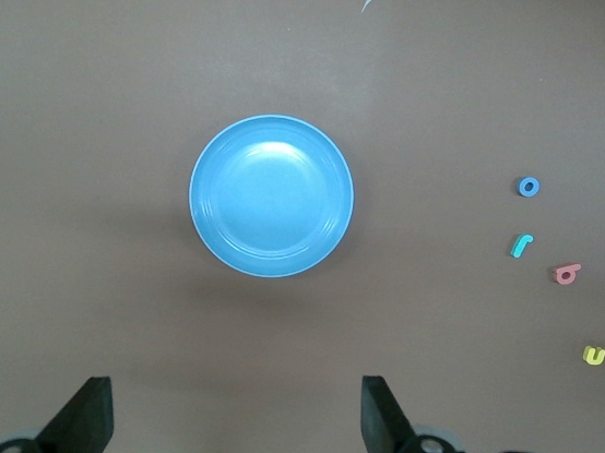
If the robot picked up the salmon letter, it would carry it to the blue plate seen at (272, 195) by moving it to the left in the frame.
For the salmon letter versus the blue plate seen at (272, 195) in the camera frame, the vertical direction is down.
